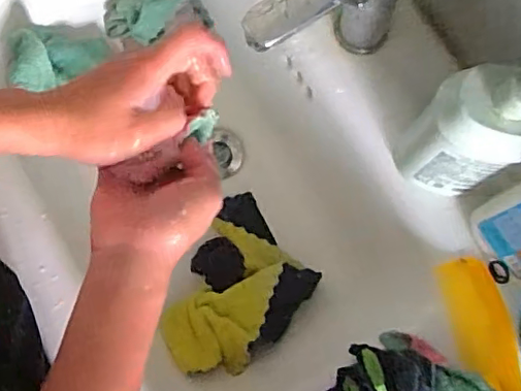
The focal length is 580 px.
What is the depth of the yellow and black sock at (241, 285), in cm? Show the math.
Edge pixels: (267, 224), (179, 370)
Actual span ≈ 18.0 cm
Apparent span = √((267 - 179)² + (370 - 224)²) = 170 px
Depth = focal length × actual span / apparent span = 580 × 18.0 / 170 = 61.4 cm
